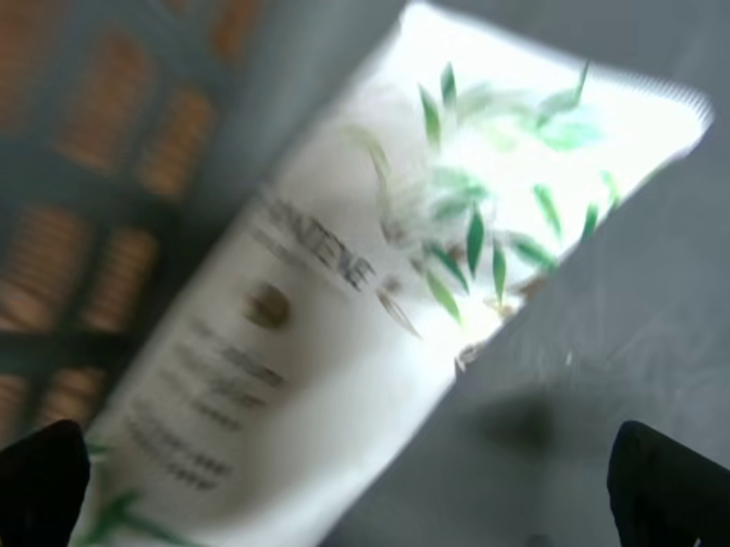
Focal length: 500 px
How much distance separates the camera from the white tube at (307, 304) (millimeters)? 109
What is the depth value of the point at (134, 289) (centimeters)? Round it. 12
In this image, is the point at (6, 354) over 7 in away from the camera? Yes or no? No
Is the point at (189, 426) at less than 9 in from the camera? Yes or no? Yes
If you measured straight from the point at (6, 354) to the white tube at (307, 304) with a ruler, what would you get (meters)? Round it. 0.06
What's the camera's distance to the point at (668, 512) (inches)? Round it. 3
